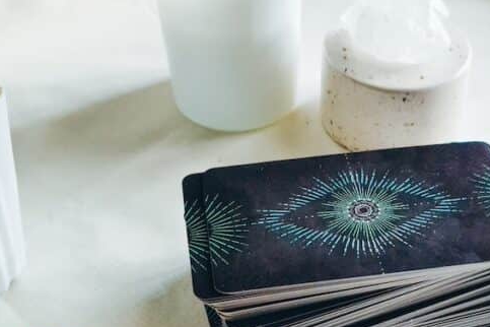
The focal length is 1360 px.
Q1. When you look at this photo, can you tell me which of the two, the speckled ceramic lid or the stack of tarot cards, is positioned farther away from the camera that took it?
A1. the speckled ceramic lid

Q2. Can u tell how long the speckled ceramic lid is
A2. 2.3 inches

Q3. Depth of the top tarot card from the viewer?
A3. 19.3 inches

